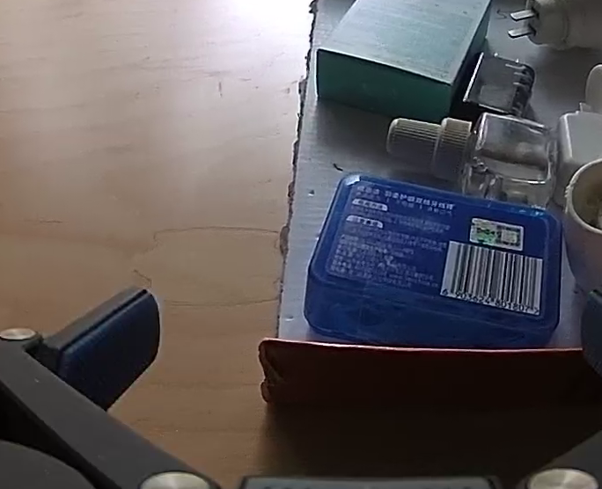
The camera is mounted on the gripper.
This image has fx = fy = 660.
1. Between the teal carton at (406, 36) and the point at (279, 375), which is further from where the shot was taken? Answer in a sentence.
The farther one is the teal carton at (406, 36).
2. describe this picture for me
a gripper is over a wooden table next to a shallow cardboard tray holding a blue case with a barcode, a teal box, a small clear bottle and some white items.
3. Find the distance between the point at (201, 243) and the camera. Use m. Tell me briefly.
Roughly 0.273 m.
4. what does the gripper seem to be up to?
it looks like it's reaching toward the small items on the cardboard, maybe to pick one up.
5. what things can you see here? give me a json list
["blue plastic case with a barcode", "teal box", "clear bottle with a ridged cap", "white plug with metal prongs", "white cup-like container", "cardboard tray or box lid", "wooden table", "gripper fingers"]
